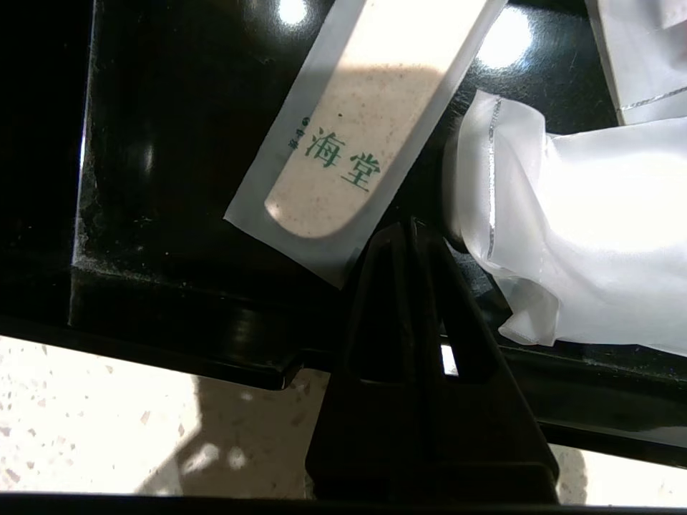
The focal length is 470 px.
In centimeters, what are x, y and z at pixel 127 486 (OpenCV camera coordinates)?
(-7.1, 7.6, 15.6)

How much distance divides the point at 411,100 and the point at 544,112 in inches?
1.39

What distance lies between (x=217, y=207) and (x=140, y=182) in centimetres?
2.4

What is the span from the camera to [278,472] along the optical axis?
149 millimetres

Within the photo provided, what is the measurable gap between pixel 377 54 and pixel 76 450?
155mm

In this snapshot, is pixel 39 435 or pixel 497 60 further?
pixel 39 435

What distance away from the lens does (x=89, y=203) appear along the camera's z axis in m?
0.140

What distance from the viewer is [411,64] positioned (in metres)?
0.115

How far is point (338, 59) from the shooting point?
0.118 metres

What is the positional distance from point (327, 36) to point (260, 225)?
0.052 meters

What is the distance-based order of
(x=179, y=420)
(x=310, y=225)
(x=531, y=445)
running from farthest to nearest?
1. (x=179, y=420)
2. (x=310, y=225)
3. (x=531, y=445)

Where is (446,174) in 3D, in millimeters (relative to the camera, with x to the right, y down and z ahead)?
(26, -21, 117)

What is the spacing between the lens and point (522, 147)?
10.5 centimetres

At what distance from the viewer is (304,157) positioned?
4.80 inches

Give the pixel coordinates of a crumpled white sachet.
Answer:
(625, 258)

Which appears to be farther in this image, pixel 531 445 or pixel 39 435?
pixel 39 435

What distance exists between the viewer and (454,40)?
0.113 metres

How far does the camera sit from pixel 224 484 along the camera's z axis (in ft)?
0.498
